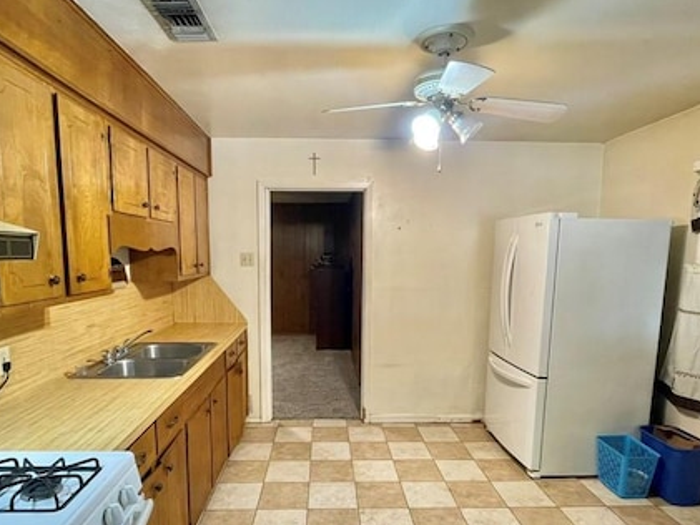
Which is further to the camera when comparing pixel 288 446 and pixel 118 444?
pixel 288 446

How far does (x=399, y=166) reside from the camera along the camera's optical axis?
3.74 meters

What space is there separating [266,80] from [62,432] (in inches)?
75.7

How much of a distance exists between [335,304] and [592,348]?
4.20 metres

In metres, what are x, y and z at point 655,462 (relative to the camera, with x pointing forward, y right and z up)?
(2.62, 1.83, -1.22)

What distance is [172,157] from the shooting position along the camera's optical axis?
9.29 ft

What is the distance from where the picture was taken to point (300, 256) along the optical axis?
7586 millimetres

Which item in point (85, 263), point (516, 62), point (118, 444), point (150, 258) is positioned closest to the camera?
point (118, 444)

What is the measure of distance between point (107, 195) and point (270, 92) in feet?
3.66

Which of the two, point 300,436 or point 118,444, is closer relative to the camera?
point 118,444

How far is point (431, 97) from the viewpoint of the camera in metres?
2.21

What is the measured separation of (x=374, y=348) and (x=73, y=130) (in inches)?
106

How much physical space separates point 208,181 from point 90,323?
1.66m

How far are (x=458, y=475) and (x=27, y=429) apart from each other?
2.50m

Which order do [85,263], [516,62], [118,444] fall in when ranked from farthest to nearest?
[516,62], [85,263], [118,444]

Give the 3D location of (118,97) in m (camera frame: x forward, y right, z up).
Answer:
(2.08, -1.06, 0.74)

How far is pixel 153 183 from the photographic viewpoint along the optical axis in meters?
2.52

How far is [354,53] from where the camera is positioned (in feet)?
7.07

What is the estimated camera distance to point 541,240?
9.53ft

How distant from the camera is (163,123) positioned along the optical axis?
2.64 m

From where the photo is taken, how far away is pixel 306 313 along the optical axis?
25.1 feet

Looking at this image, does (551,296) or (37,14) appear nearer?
(37,14)

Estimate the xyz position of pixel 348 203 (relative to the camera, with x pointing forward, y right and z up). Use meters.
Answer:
(6.99, -0.05, 0.86)
